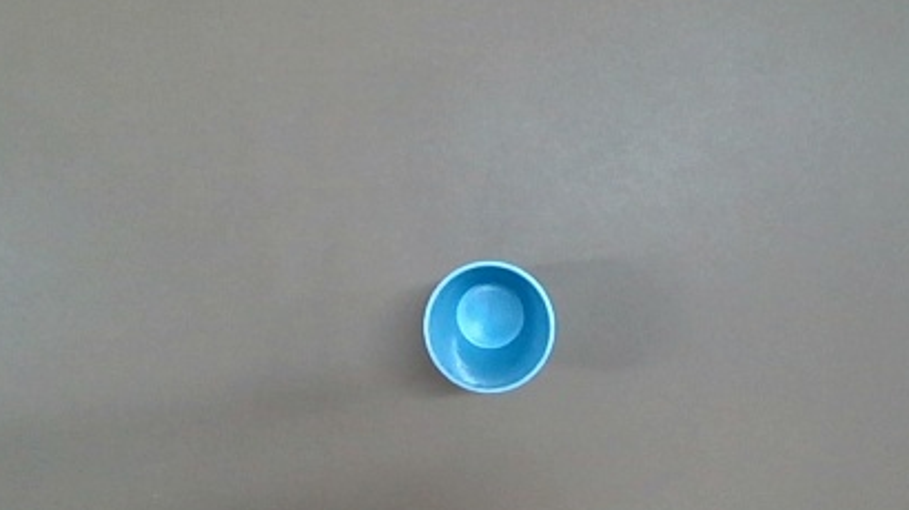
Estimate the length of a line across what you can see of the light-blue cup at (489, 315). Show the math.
Physical size ≈ 8.6 cm
Opposite edges: (489, 262), (489, 393)
Apparent size = 393 - 262 = 131 px
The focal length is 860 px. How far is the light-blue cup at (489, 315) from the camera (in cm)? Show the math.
Distance = focal length × physical size / apparent size = 860 × 8.6 / 131 = 56.5 cm
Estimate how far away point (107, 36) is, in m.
0.59
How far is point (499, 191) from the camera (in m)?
0.60
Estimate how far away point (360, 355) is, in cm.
61.9
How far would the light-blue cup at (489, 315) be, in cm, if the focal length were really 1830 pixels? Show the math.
Distance = focal length × physical size / apparent size = 1830 × 8.6 / 131 = 120.1 cm
